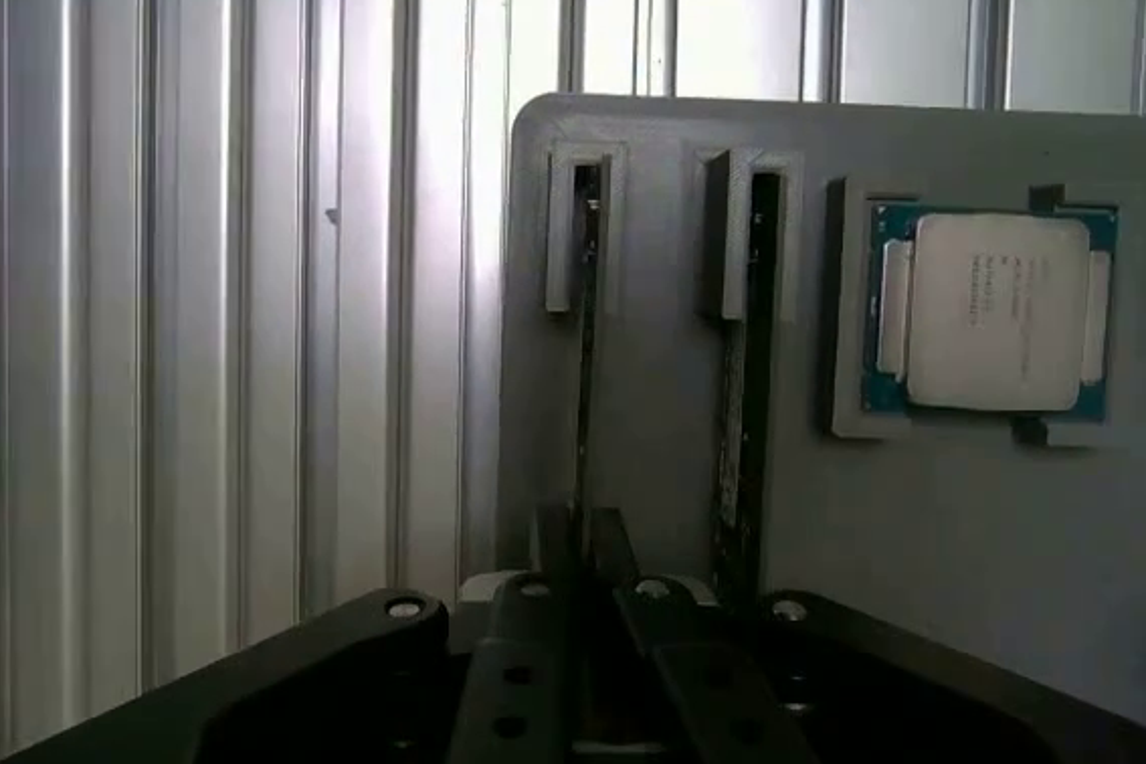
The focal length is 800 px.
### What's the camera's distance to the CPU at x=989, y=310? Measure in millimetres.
168mm

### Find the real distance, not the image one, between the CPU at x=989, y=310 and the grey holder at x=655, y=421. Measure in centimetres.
7.5cm

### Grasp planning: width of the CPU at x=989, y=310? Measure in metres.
0.051m

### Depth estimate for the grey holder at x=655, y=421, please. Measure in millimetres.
185mm

